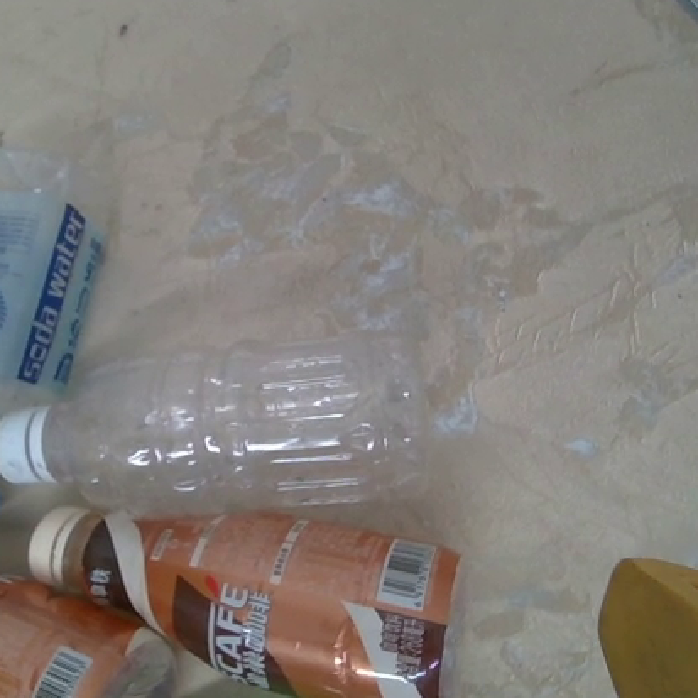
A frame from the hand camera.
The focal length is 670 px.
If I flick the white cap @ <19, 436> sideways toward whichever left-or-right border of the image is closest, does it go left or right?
left
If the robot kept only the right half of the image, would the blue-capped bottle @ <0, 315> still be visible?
no
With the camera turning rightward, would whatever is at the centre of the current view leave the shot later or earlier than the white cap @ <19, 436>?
later
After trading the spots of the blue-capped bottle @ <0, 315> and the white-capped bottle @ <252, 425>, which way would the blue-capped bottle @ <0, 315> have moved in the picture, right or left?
right
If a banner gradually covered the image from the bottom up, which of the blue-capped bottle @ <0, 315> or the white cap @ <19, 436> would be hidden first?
the white cap
